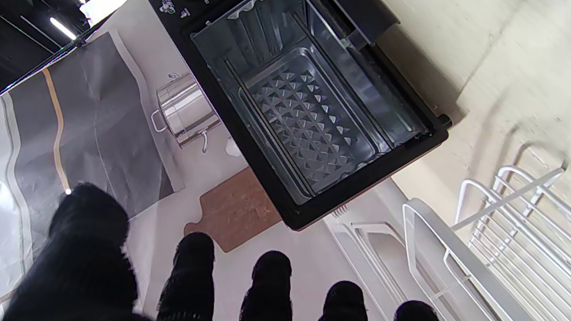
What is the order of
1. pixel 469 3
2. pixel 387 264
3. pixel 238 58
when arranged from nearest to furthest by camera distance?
pixel 469 3, pixel 238 58, pixel 387 264

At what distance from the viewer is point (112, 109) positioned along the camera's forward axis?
854 millimetres

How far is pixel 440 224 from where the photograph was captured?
0.749ft

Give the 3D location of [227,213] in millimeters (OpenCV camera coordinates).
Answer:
(-128, 116, 695)

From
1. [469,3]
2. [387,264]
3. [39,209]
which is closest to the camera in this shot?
[469,3]

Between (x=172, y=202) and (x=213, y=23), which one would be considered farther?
(x=172, y=202)

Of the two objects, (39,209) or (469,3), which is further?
(39,209)

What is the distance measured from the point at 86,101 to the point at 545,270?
1083 millimetres

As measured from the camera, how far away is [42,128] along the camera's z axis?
3.222ft

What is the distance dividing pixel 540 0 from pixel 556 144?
0.107 m

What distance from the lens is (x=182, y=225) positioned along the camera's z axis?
71.1 centimetres

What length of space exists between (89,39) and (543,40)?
1.123 meters

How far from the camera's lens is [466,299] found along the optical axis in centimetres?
59.2

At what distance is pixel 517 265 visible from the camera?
0.388 m

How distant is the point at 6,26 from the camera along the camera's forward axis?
3.351 meters

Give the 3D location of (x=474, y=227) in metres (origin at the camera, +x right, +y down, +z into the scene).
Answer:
(0.251, 0.089, 0.440)

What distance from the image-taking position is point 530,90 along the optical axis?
23.6 cm

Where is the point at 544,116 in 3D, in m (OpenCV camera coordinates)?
(0.183, -0.031, 0.238)

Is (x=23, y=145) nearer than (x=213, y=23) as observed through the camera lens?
No

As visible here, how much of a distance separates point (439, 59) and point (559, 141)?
12.4 centimetres

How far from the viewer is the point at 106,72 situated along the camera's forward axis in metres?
0.901

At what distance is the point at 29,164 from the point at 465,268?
46.52 inches

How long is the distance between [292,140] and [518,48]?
0.640ft
